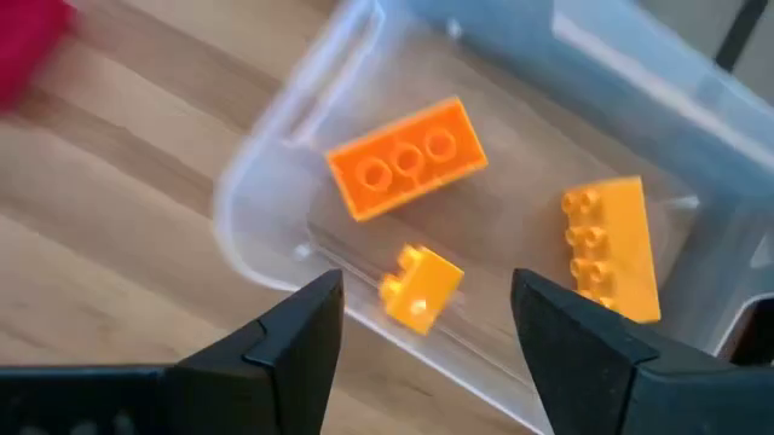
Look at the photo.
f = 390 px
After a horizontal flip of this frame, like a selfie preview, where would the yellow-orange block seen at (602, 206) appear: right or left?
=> Left.
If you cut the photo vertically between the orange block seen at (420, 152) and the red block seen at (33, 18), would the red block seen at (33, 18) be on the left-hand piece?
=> Yes.
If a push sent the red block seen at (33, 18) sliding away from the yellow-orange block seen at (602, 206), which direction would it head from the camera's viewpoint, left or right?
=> Left.
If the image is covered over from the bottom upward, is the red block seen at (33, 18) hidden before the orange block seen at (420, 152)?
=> No.
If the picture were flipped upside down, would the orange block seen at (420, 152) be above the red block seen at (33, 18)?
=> Yes.
